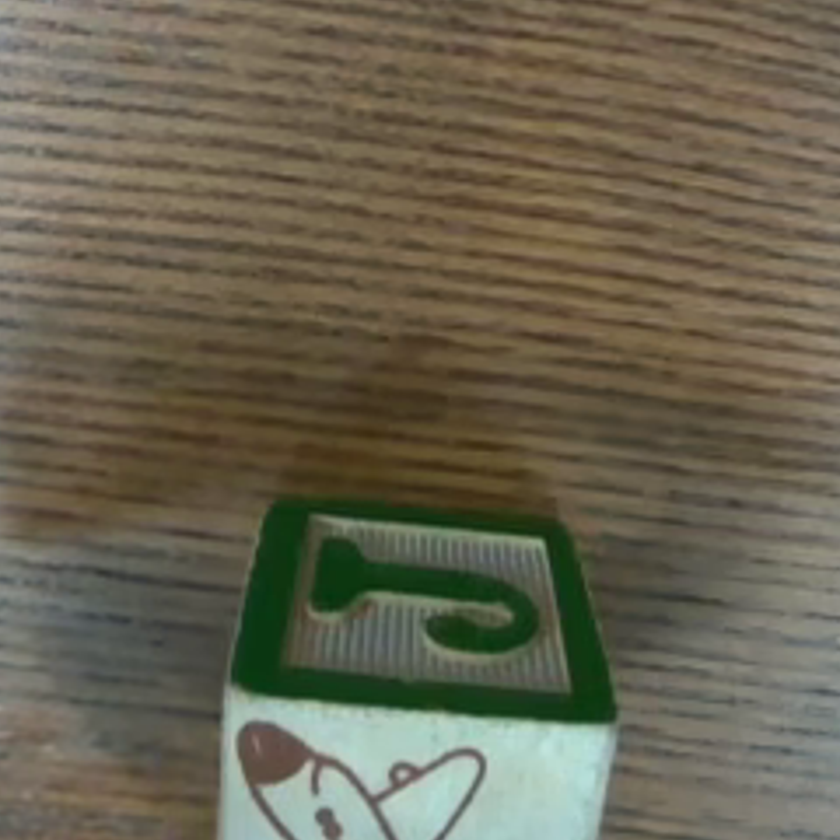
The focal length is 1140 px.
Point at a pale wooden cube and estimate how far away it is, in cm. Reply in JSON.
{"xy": [421, 680], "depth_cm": 8.4}
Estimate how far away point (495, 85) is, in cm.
10.0
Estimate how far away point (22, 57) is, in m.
0.10
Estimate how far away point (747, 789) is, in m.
0.12
